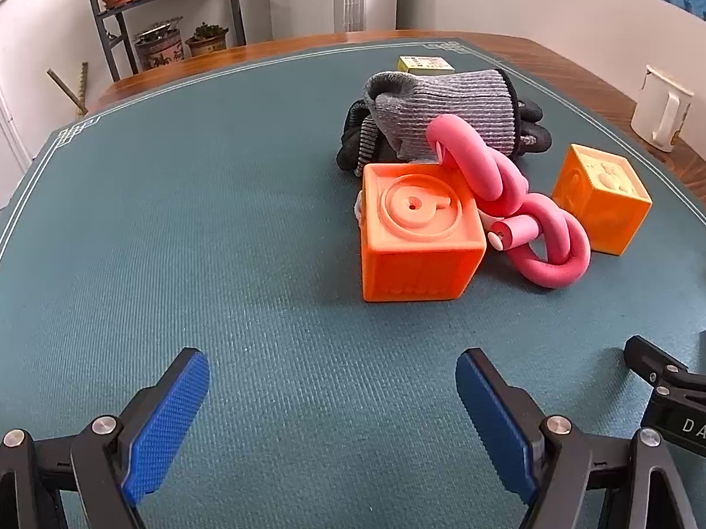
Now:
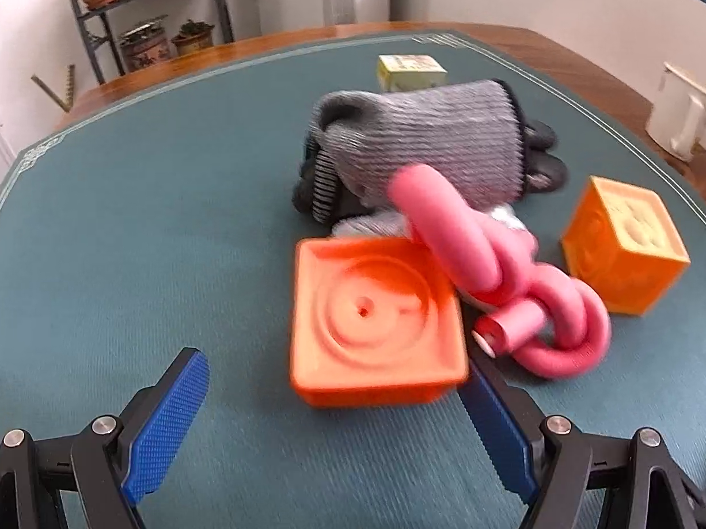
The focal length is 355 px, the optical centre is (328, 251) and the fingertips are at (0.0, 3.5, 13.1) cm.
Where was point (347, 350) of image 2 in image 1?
[404, 228]
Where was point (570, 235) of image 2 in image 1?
[557, 192]
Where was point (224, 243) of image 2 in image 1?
[260, 210]
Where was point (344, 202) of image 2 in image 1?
[382, 156]
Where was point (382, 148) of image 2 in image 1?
[416, 110]
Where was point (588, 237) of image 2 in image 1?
[570, 189]
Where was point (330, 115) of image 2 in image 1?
[378, 88]
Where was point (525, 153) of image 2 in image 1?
[517, 119]
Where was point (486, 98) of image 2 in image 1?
[489, 80]
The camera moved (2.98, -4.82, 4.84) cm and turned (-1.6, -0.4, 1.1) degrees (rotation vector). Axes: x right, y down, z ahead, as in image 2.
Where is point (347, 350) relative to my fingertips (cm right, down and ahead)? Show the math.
Same point in image 1: (404, 228)
Lens distortion: small
Without the rotation = (404, 228) rotated by (1.6, 0.4, -1.1) degrees = (406, 216)
Shift in y = 216 − 350 = -134 px
Pixels from centre = 216 − 251 = -35 px
Depth = (focal length × move down − pixels from centre × move ahead) ÷ shift = (355 × (-4.82) − (-35) × 4.84) ÷ (-134) = (-1711.1 − (-169.4)) ÷ (-134) = -1541.7 ÷ (-134) = 11.5 cm
Right of the camera = (x − centre x) × depth ÷ focal length = (347 − 328) × 11.5 ÷ 355 = 0.6 cm
Down from the camera = (y − centre y) × depth ÷ focal length = (350 − 251) × 11.5 ÷ 355 = 3.2 cm
From the fingertips = (right, down, depth) − fingertips = (0.6, 3.2, 11.5) − (0.0, 3.5, 13.1) = (0.6, -0.3, -1.6) cm
Would the fingertips close on that exact spot? yes
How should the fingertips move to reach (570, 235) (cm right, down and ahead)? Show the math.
Same point in image 1: (557, 192)
Lens distortion: too large to triangulate
Depth ≈ 18.5 cm
Right of the camera ≈ 15.1 cm
Down from the camera ≈ -1.0 cm
From the fingertips = (right, down, depth) − fingertips = (15.1, -1.0, 18.5) − (0.0, 3.5, 13.1) = (15.1, -4.5, 5.4) cm
Would the fingertips close on that exact spot? no
